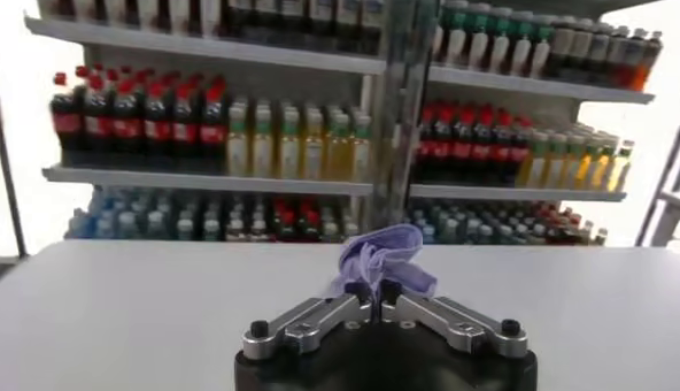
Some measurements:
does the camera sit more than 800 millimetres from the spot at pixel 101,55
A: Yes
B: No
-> A: Yes
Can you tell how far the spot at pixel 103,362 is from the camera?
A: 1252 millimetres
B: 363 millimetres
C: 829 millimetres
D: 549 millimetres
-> B: 363 millimetres
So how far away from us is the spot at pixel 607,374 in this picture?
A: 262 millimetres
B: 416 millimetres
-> B: 416 millimetres
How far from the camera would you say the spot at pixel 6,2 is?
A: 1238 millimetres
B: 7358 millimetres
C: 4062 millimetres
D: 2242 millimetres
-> A: 1238 millimetres
